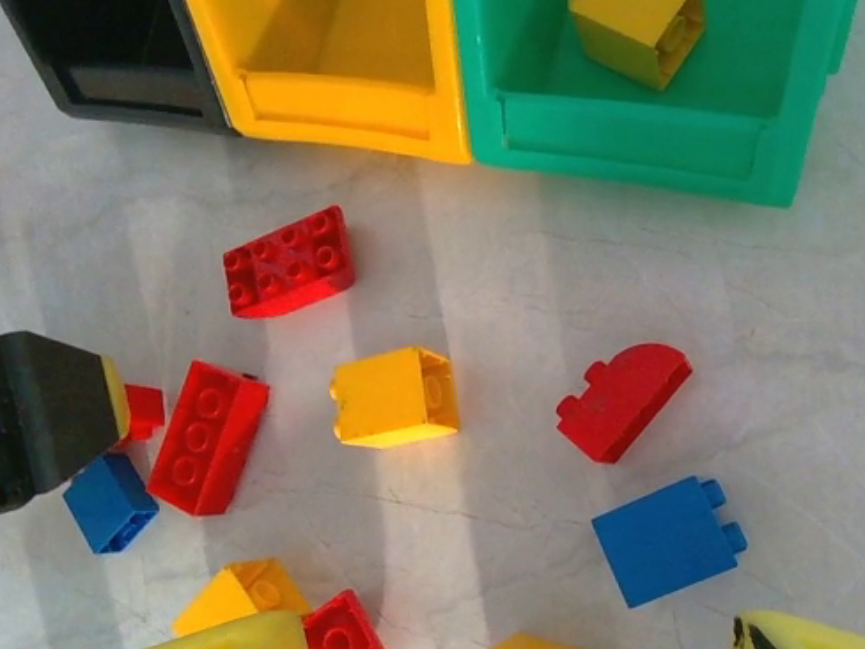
[request] To centre the blue brick at pixel (665, 543) by extending the frame, which side should I extend, left or right?
[reply] Right.
[request] Suppose the photo fades out column by column, beginning on the left. Is the blue brick at pixel (665, 543) gone before the middle of the picture?
[reply] No.
[request] Suppose the photo is turned upside down. Does the blue brick at pixel (665, 543) end up nearer the bottom than the yellow brick at pixel (394, 396)?
[reply] No.
